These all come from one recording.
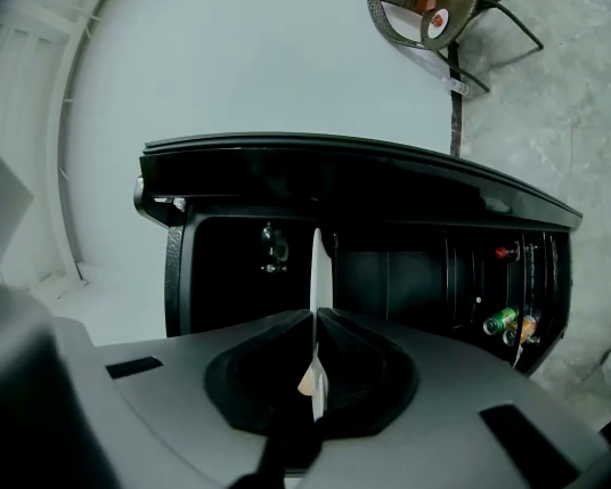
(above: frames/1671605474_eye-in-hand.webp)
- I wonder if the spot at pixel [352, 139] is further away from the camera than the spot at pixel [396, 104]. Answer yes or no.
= no
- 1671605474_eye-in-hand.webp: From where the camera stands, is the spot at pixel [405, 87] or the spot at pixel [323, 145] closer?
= spot at pixel [323, 145]
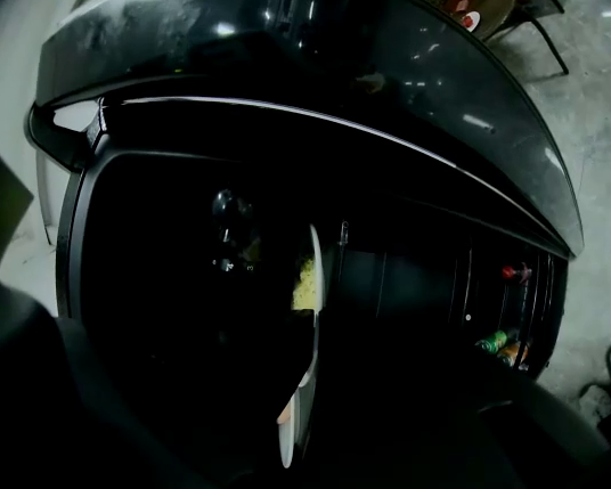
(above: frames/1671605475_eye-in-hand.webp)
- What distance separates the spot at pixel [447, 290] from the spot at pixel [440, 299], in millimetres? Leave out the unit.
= 34
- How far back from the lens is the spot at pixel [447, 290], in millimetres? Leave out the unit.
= 399
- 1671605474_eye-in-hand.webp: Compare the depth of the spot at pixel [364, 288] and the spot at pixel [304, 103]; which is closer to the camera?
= spot at pixel [364, 288]
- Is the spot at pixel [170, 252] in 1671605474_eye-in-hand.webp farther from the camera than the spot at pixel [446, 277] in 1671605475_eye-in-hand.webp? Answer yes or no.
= no
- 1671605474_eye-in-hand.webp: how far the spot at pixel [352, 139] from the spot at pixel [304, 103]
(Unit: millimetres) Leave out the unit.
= 661
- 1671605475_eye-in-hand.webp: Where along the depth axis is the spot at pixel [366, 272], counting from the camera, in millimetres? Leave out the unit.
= 384
